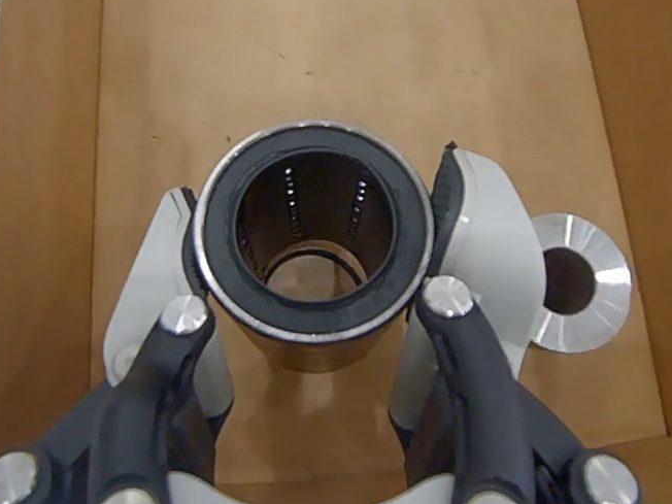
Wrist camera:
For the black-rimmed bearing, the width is 52 millimeters.
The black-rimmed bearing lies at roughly 100 millimeters from the camera.
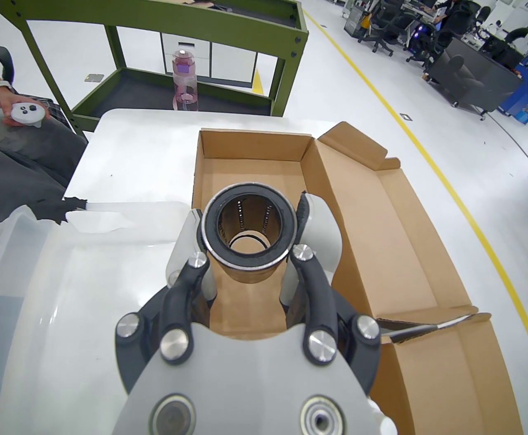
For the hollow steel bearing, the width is 52 millimeters.
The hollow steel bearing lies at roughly 101 millimeters from the camera.
